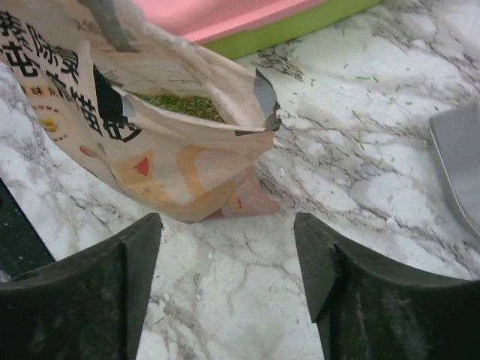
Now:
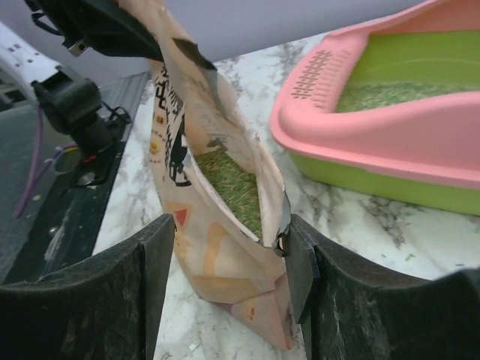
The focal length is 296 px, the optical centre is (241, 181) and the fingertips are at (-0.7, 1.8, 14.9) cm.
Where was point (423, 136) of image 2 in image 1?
out of view
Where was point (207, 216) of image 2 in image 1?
[171, 149]
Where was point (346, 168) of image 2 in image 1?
[227, 39]
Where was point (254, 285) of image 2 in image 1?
[235, 179]
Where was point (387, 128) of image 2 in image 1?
out of view
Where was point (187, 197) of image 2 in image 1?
[142, 145]
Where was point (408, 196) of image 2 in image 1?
[287, 34]
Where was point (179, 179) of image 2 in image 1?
[125, 134]
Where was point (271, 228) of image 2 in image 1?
[246, 118]
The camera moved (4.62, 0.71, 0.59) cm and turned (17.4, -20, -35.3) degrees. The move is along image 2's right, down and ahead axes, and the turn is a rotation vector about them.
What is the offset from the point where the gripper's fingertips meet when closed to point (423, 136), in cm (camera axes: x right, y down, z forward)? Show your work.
In image 1: out of view, so can't triangulate
Depth by eye ≈ 25.3 cm
Right of the camera ≈ 15.7 cm
Down from the camera ≈ -3.9 cm
Offset = (right, down, depth) - fingertips = (15.7, -3.9, 25.3) - (-0.7, 1.8, 14.9) = (16.4, -5.7, 10.4) cm
Between the fingers? no
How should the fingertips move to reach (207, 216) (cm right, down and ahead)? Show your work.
In image 1: (171, 149)
Lens distortion: small
Corrected for the turn = (171, 149) rotated by (-17.4, 20, 35.3) degrees = (274, 232)
Shift in x = 274 - 207 = 67 px
Pixels from centre = 274 - 241 = 33 px
Depth = (focal length * move right - pixels from centre * move ahead) / shift = (296 * 4.62 - 33 * 0.59) / 67 = (1367.52 - 19.47) / 67 = 1348.05 / 67 = 20.1 cm
Right of the camera = (x - centre x) * depth / focal length = (207 - 241) * 20.1 / 296 = -2.3 cm
Down from the camera = (y - centre y) * depth / focal length = (216 - 181) * 20.1 / 296 = 2.4 cm
Offset = (right, down, depth) - fingertips = (-2.3, 2.4, 20.1) - (-0.7, 1.8, 14.9) = (-1.6, 0.6, 5.2) cm
Between the fingers? no
